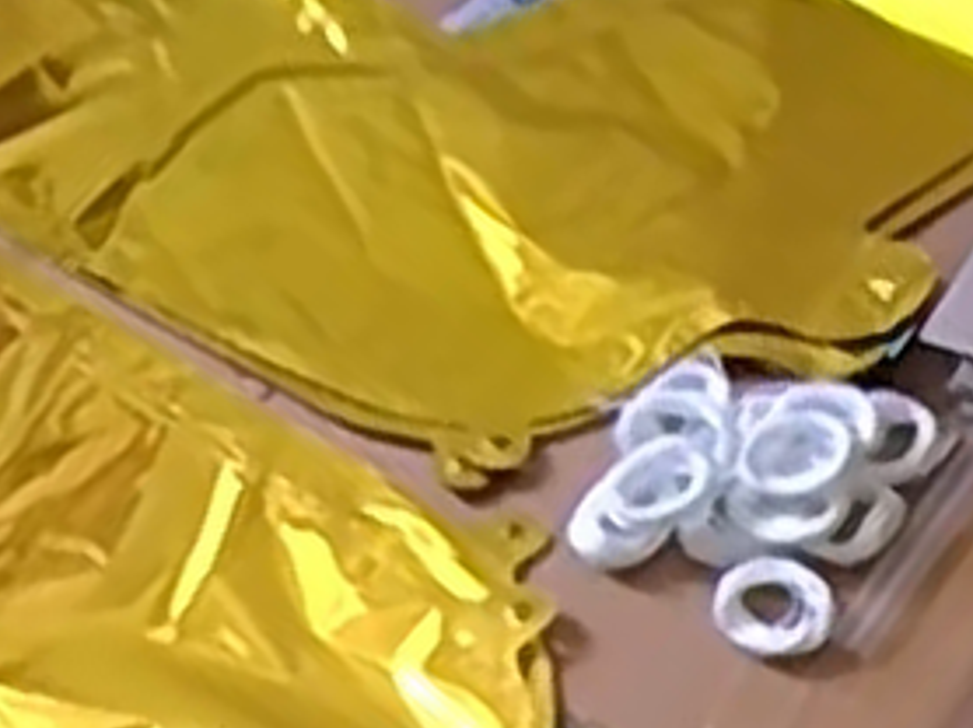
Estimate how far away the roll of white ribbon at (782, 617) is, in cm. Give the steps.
Edges: (710, 611), (838, 611)
Actual size ≈ 3.0 cm
Size in the image = 838 - 710 = 128 px
Focal length ≈ 2310 px
Depth = focal length · actual size / size in the image = 2310 · 3.0 / 128 = 54.1 cm
